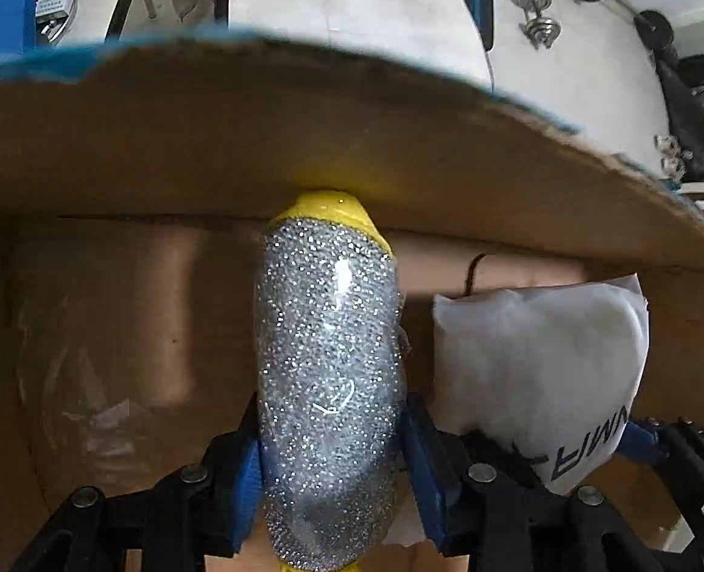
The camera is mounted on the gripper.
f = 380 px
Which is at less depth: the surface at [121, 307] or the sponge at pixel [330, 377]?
The sponge at pixel [330, 377].
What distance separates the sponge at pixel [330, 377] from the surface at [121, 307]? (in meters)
About 0.083 meters.
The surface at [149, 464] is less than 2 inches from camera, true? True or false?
False.
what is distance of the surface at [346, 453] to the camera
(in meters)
About 0.077 meters.
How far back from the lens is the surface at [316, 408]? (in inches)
About 3.0 inches.
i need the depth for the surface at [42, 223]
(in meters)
About 0.093 meters.
